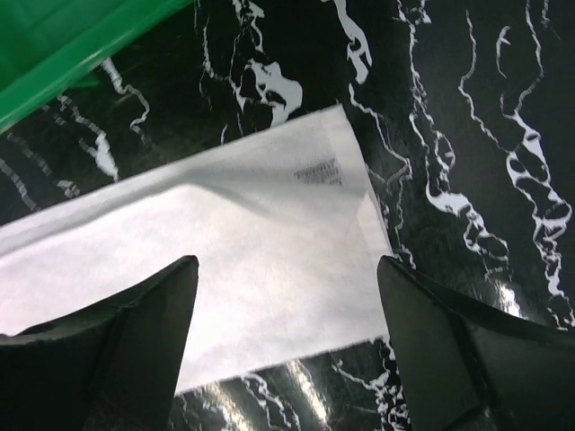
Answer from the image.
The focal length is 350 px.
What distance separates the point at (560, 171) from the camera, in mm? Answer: 236mm
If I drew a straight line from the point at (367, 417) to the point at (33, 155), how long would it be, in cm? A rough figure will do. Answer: 36cm
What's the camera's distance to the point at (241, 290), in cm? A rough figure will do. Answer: 27cm
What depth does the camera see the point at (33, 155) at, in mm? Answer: 237mm
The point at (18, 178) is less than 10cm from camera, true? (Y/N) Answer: N
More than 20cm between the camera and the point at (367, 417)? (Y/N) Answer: Y
